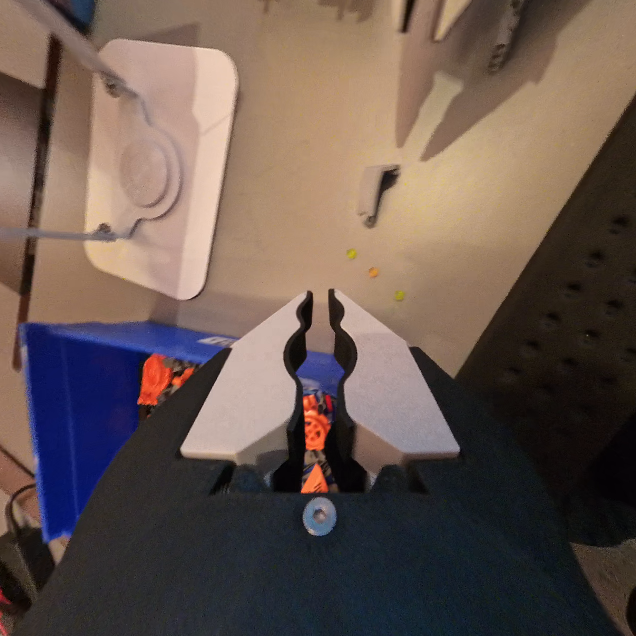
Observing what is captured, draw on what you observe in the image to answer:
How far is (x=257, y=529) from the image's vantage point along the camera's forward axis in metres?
0.047

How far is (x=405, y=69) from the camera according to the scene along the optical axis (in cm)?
20.7

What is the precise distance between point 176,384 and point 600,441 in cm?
34.7

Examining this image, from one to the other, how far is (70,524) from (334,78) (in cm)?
47.3

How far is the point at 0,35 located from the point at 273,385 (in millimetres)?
544

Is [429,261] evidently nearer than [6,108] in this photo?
Yes

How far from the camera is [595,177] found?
0.565 ft

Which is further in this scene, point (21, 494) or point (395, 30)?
point (21, 494)

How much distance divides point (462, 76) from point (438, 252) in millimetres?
120

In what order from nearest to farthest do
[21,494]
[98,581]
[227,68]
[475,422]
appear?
[98,581] → [475,422] → [227,68] → [21,494]

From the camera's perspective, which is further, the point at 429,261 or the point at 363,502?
the point at 429,261

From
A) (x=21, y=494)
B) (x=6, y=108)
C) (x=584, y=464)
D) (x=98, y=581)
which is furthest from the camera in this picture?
(x=21, y=494)

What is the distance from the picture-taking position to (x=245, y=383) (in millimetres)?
81

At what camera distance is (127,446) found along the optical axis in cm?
6.5

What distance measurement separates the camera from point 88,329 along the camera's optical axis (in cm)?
22.7

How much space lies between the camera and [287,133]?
241 mm

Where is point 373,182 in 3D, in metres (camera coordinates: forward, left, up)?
(0.205, -0.041, 0.099)

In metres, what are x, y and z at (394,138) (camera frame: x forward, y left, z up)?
(0.216, -0.059, 0.138)

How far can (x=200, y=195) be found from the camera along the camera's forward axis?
10.71 inches

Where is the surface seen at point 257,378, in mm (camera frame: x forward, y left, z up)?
(83, 18, -18)

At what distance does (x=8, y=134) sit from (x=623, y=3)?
0.584m

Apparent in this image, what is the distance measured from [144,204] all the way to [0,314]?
0.324 meters

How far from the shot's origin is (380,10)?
0.677ft
